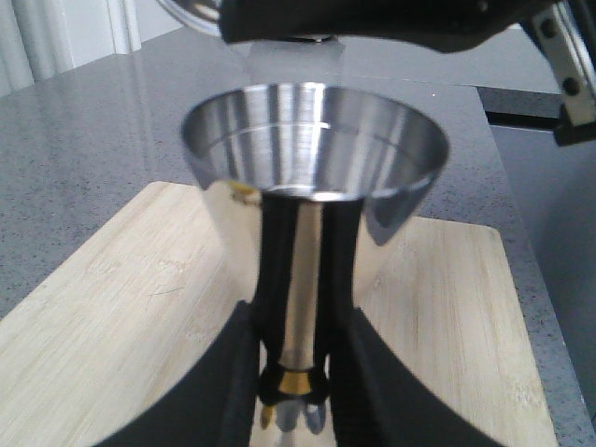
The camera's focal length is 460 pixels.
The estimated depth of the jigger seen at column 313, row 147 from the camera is 10.4 centimetres.
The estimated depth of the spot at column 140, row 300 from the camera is 26.8 centimetres.
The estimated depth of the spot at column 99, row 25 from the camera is 77.4 centimetres.
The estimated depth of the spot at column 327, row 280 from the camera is 8.0 centimetres.
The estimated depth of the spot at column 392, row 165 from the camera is 9.8 centimetres.
